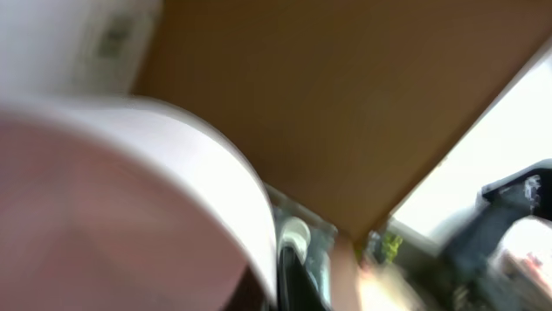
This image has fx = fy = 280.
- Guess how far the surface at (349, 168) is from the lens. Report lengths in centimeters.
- Roughly 73.6 cm
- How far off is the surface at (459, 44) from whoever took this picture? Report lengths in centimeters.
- Roughly 57.0 cm
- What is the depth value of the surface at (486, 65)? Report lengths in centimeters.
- Roughly 57.1 cm
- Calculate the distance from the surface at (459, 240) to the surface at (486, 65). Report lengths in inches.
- Roughly 67.8 in
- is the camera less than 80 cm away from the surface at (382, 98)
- Yes
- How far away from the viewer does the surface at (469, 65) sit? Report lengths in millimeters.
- Roughly 579 mm
